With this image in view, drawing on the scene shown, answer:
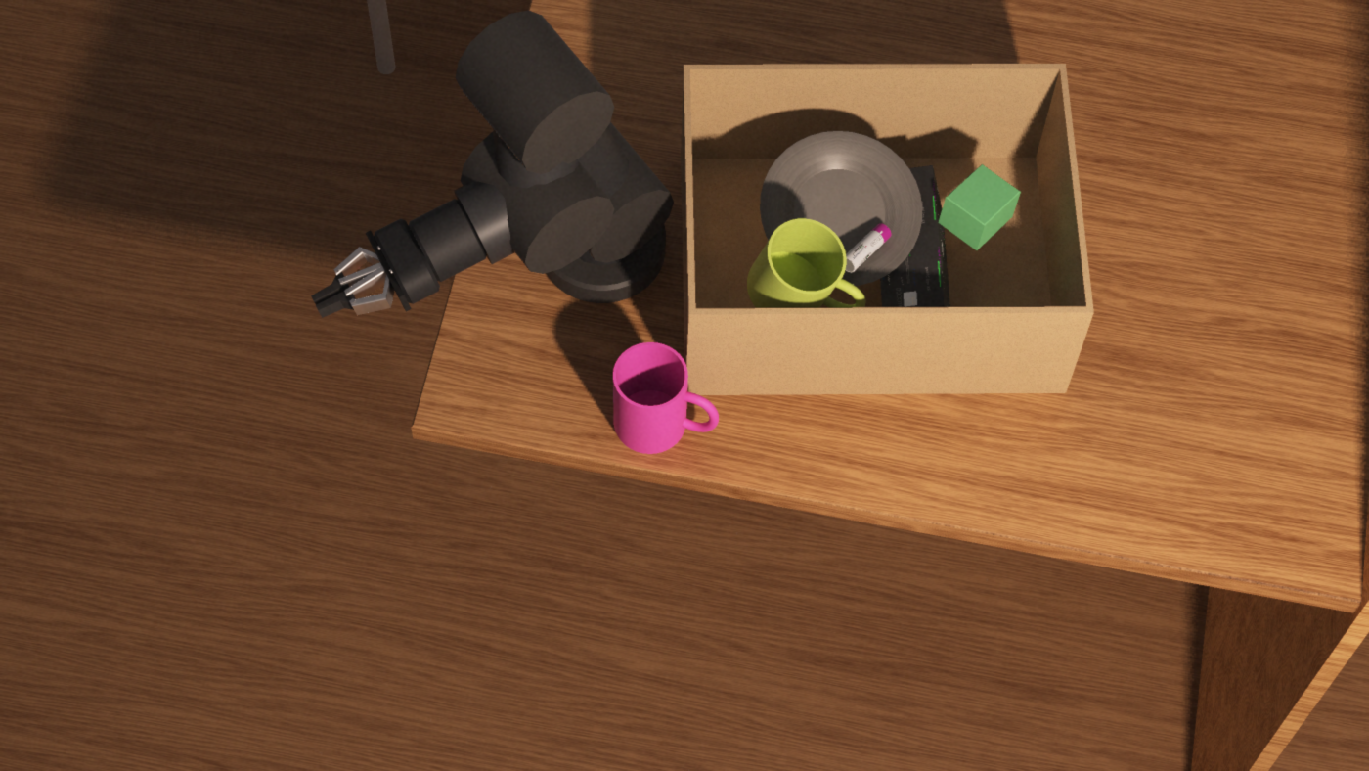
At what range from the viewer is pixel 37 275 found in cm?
355.4

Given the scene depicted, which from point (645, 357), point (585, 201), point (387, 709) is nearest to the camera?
point (585, 201)

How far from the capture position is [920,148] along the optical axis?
8.572 ft

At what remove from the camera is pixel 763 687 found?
327.0 centimetres

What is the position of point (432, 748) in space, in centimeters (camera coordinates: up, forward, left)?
(-49.2, 321.8, 34.1)

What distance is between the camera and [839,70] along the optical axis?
2482 millimetres

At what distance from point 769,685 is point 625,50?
0.997 metres

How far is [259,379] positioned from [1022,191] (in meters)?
1.334

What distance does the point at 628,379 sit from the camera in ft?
8.022

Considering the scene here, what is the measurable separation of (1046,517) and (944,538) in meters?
0.955

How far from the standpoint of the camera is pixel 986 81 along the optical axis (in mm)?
2504

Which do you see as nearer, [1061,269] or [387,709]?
[1061,269]

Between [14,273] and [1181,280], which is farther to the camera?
[14,273]

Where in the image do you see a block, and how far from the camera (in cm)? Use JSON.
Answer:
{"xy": [979, 206], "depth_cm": 244.1}

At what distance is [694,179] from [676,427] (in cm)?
32.6

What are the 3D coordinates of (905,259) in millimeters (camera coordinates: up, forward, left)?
(130, 2455, -228)

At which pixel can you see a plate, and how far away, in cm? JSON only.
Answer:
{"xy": [846, 196], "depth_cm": 247.7}

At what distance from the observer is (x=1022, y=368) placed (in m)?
2.448

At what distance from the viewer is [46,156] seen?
143.84 inches
